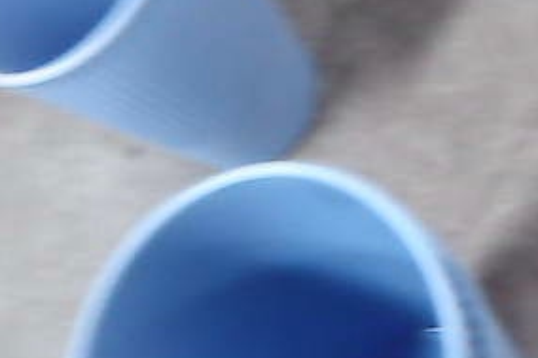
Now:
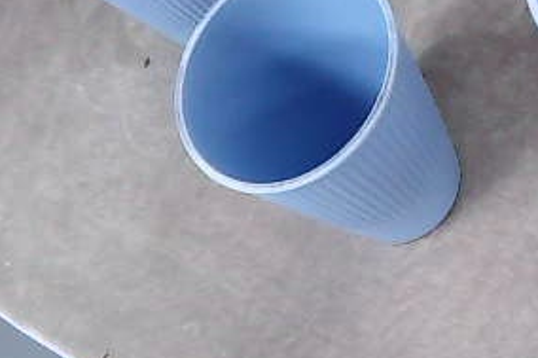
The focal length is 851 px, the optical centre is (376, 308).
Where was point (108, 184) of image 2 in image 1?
[66, 309]
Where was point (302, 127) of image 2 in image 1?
[318, 345]
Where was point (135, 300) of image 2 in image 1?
out of view
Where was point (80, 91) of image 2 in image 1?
[45, 173]
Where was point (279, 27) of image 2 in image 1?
[296, 236]
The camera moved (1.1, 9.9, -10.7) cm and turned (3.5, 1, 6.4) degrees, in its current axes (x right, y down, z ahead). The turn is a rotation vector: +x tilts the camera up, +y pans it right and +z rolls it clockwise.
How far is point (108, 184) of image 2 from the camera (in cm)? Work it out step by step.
In image 1: (66, 309)
Lens distortion: small
Without the rotation = (66, 309) rotated by (-3.5, -1, -6.4) degrees = (53, 397)
Parallax in y = 397 - 184 = 213 px
Pixels from centre = 397 - 308 = 89 px
Depth = (focal length * move down - pixels from centre * move ahead) / parallax = (851 * 9.9 - 89 * (-10.7)) / 213 = (8424.9 - (-952.3)) / 213 = 9377.2 / 213 = 44.0 cm
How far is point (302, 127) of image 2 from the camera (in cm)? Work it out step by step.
In image 1: (318, 345)
Lens distortion: small
Without the rotation = (318, 345) rotated by (-3.5, -1, -6.4) degrees = (310, 404)
Parallax in y = 404 - 127 = 277 px
Pixels from centre = 404 - 308 = 96 px
Depth = (focal length * move down - pixels from centre * move ahead) / parallax = (851 * 9.9 - 96 * (-10.7)) / 277 = (8424.9 - (-1027.2)) / 277 = 9452.1 / 277 = 34.1 cm
